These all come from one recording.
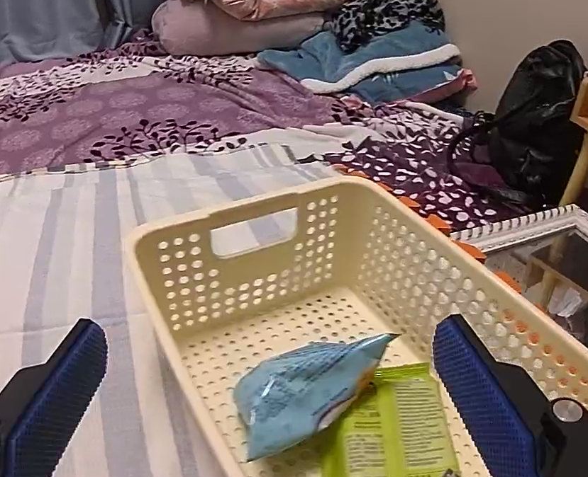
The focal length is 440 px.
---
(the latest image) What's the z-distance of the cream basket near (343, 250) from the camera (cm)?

About 36.4 cm

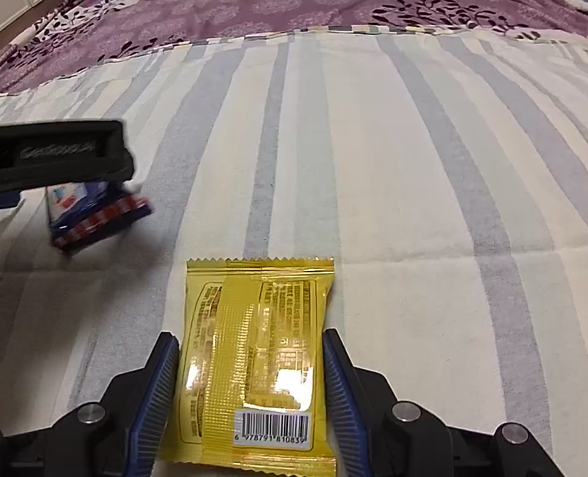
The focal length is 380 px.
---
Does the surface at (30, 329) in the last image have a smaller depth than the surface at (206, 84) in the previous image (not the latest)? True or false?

True

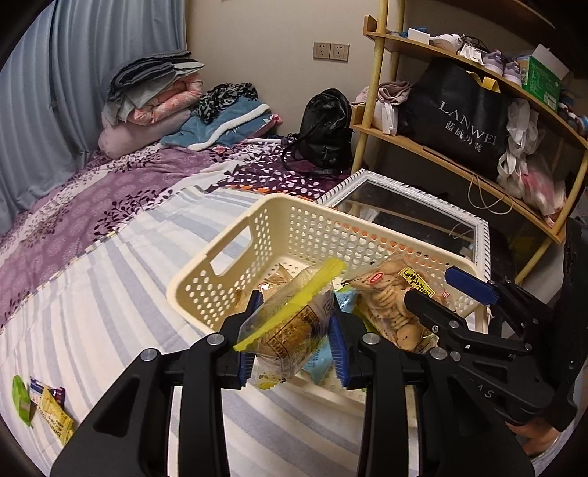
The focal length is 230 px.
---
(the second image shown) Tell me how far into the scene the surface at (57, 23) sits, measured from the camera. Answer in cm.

About 84.2 cm

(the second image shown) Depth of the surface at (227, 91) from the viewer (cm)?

About 26.5 cm

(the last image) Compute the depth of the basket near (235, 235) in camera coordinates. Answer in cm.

About 24.2 cm

